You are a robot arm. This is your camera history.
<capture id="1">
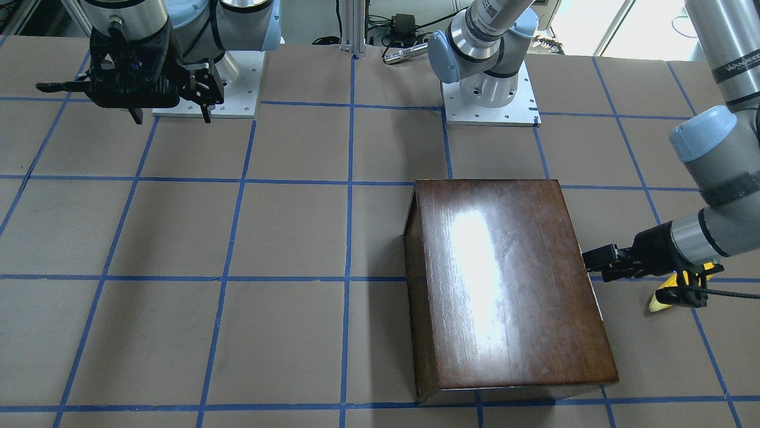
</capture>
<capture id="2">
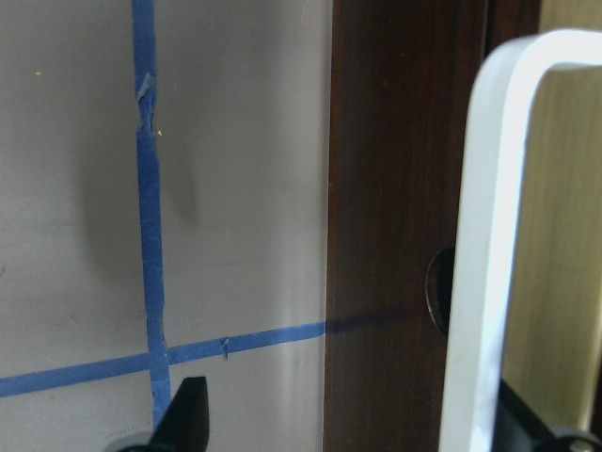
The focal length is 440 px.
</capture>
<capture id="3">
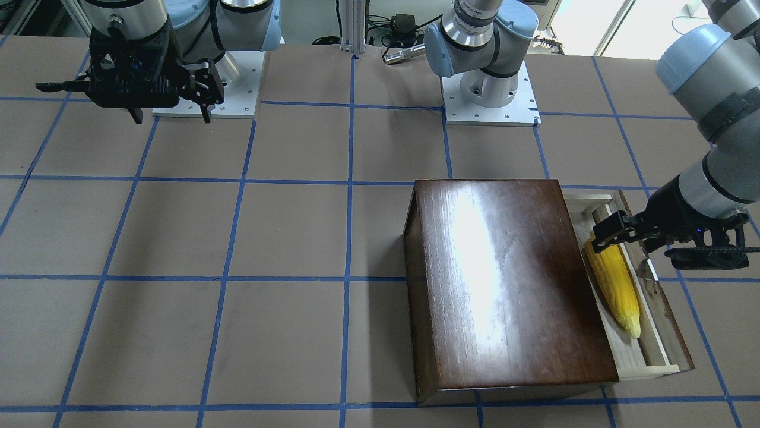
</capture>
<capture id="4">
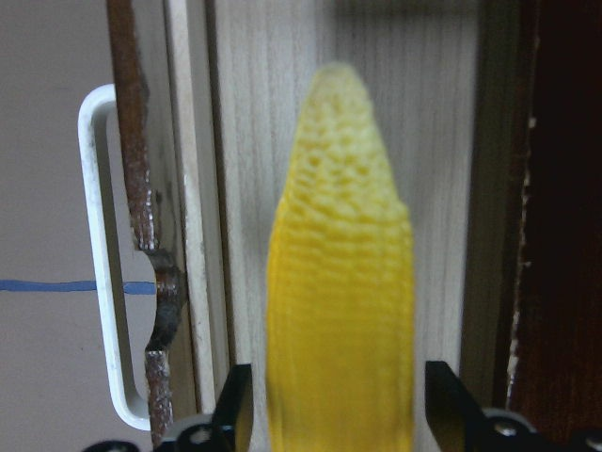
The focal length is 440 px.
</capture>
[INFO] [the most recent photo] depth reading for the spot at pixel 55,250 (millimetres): 351
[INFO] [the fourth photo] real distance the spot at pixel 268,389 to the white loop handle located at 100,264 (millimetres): 101
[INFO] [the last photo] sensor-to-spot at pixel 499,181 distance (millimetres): 154
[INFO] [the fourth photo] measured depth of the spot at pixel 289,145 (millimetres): 169
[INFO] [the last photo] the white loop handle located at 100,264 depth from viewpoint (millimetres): 202
